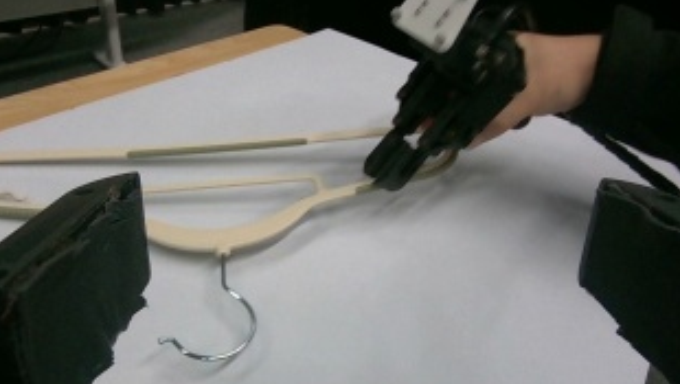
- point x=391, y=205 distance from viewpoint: 40.0 cm.
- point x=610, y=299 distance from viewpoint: 8.7 cm.
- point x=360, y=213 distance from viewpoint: 38.6 cm.
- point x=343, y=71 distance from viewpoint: 60.1 cm.
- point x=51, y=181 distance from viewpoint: 36.0 cm.
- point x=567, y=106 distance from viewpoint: 37.0 cm.
